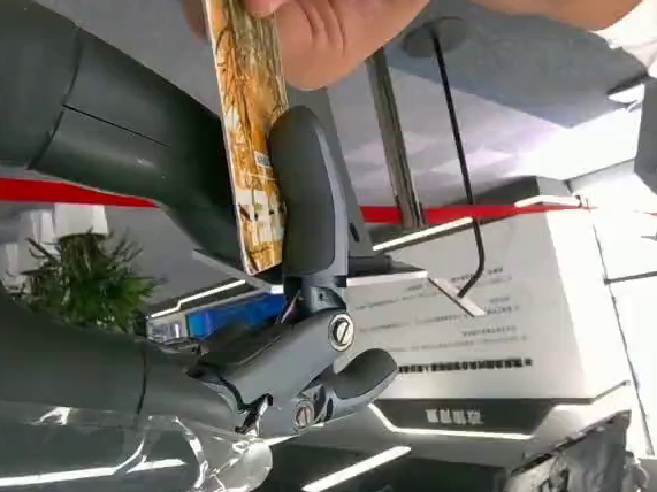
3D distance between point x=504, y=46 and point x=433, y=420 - 476 centimeters
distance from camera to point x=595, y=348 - 511 centimeters
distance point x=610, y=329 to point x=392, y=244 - 254 centimeters
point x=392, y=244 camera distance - 645 centimeters
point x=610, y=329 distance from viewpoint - 544 centimeters
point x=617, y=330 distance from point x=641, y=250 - 90 centimeters
